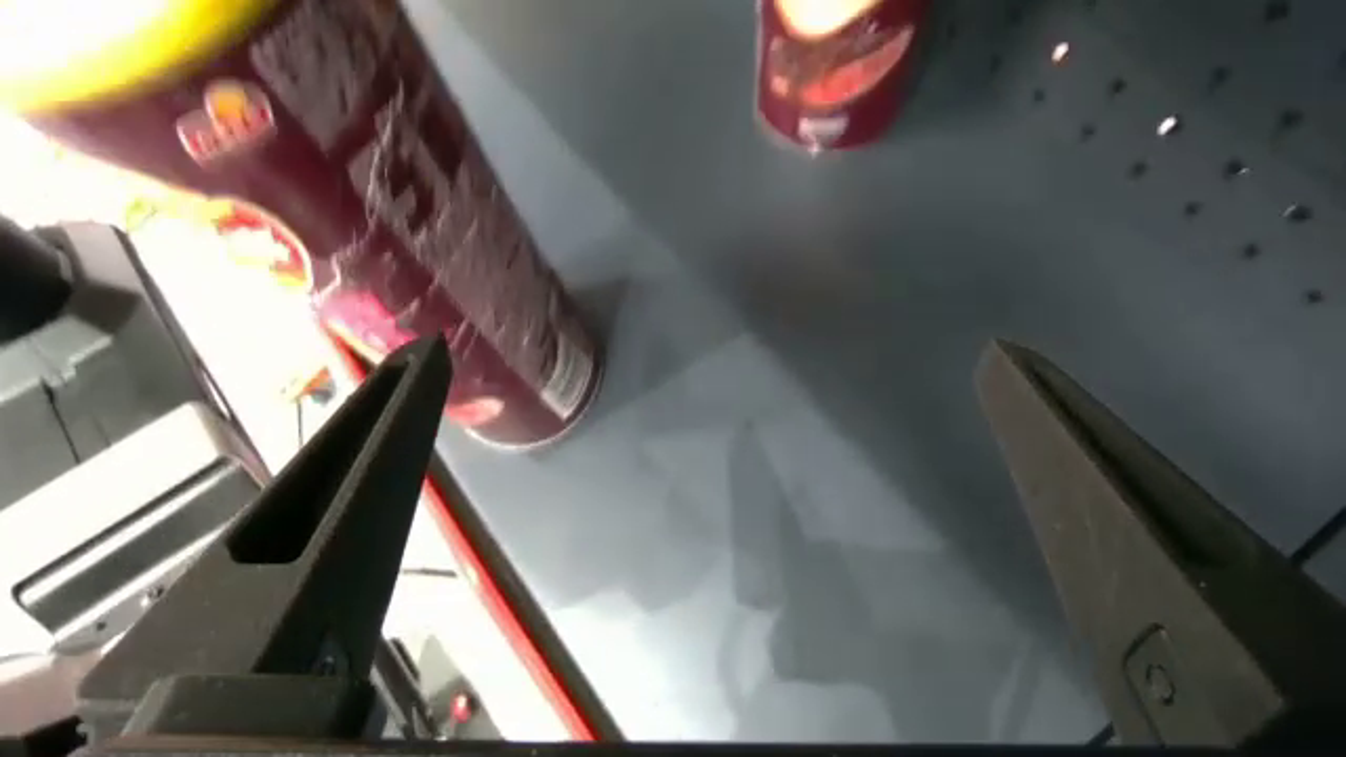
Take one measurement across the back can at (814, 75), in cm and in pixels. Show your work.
Real span ≈ 6.3 cm
Edges: (758, 75), (909, 75)
Span in the image = 909 - 758 = 151 px
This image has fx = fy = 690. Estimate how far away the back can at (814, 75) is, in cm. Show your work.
Depth = focal length * real span / span in the image = 690 * 6.3 / 151 = 28.8 cm
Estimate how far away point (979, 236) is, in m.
0.293
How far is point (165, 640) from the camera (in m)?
0.065
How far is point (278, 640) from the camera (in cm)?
6.6
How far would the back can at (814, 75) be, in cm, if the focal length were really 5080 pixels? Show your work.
Depth = focal length * real span / span in the image = 5080 * 6.3 / 151 = 211.9 cm
